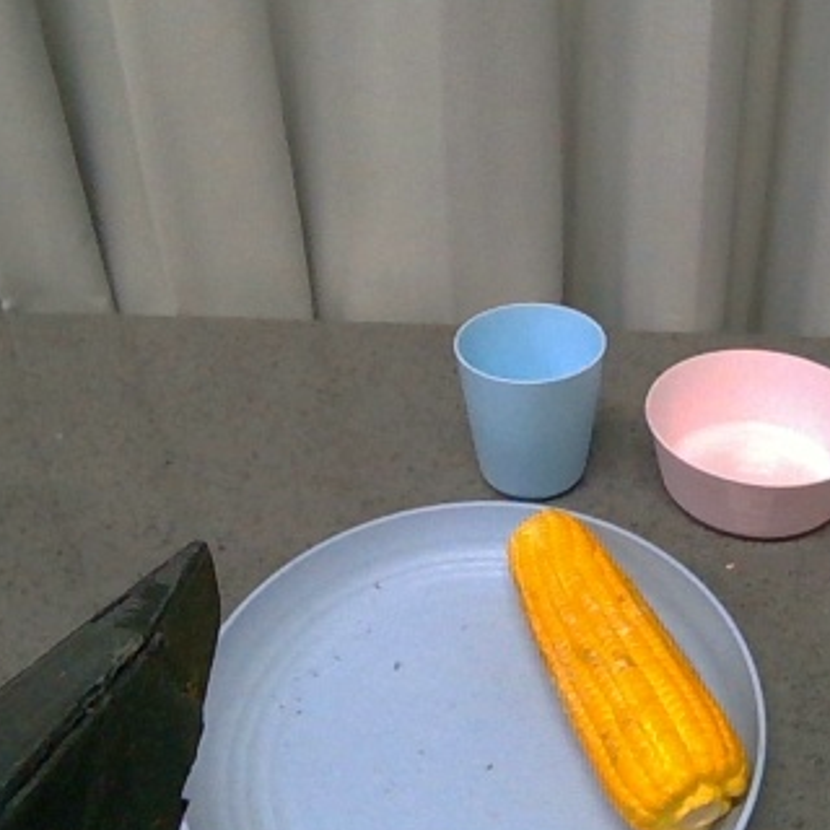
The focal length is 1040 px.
Compared with the jaws, is the corn located at (657, 737) on the left or the right?
right
How far must the end effector move forward until its tips are level with the corn located at (657, 737) in cm?
16.7
